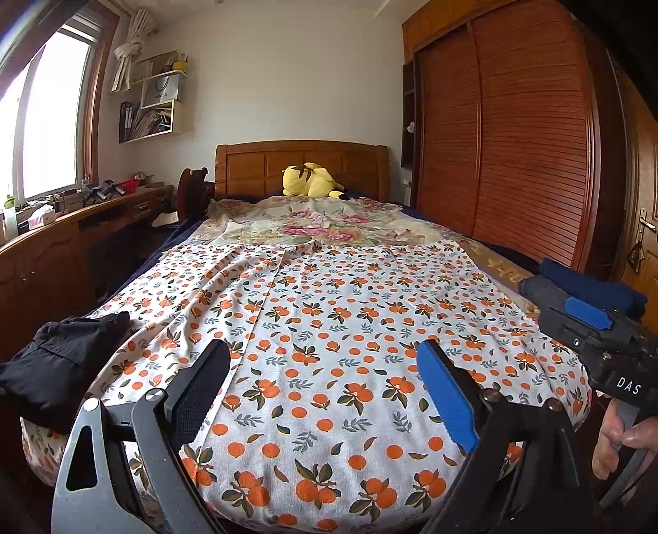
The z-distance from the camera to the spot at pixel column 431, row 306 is 57.1 centimeters.
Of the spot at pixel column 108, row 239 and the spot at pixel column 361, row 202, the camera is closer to the spot at pixel column 108, row 239.
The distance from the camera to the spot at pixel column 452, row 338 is 45.4 centimeters.
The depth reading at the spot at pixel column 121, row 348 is 34.4 centimeters.
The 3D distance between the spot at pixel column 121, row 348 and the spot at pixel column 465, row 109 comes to 174.1 centimeters.
